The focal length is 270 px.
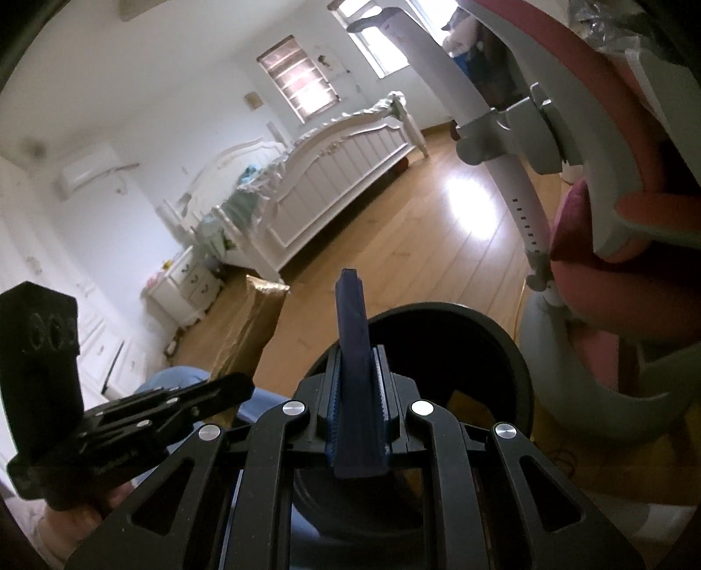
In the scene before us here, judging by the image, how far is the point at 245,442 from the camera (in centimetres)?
7.1

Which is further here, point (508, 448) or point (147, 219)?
point (147, 219)

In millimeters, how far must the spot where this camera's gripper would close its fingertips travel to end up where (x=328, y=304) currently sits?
1224

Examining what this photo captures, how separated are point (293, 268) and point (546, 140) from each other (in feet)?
6.048

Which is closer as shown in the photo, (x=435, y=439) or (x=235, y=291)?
(x=435, y=439)

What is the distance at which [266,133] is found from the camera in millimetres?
3298

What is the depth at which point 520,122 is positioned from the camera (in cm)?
22.6

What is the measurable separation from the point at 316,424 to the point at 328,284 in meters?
1.421

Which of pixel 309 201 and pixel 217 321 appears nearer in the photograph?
pixel 309 201

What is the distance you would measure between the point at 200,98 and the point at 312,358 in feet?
12.640

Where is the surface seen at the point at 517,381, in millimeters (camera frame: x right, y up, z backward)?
(144, -77, -196)

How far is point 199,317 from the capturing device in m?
2.424

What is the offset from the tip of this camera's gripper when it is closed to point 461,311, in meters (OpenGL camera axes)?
(0.120, 0.016, -0.155)

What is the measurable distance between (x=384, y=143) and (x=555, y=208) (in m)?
1.542

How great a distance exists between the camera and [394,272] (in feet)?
4.090

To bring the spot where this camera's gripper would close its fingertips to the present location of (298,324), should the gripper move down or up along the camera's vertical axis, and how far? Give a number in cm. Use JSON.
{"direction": "down", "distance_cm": 12.1}

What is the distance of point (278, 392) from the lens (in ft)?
3.474

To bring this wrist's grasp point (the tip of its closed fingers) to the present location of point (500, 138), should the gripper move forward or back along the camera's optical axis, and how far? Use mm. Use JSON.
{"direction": "forward", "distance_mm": 186}

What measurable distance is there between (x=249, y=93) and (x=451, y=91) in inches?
159.77

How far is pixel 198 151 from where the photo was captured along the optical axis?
281.8 centimetres

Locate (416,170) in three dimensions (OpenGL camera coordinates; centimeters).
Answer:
(56.2, 106.8, -215.4)

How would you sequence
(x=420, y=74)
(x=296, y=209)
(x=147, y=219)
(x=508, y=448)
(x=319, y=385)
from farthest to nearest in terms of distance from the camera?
(x=147, y=219)
(x=296, y=209)
(x=420, y=74)
(x=319, y=385)
(x=508, y=448)

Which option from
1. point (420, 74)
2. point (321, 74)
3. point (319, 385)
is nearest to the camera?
point (319, 385)

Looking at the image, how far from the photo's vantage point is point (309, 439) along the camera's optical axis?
72mm

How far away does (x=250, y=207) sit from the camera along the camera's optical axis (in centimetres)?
142.4

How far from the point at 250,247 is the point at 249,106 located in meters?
3.031

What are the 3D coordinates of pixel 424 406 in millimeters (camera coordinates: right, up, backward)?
(25, -39, -85)
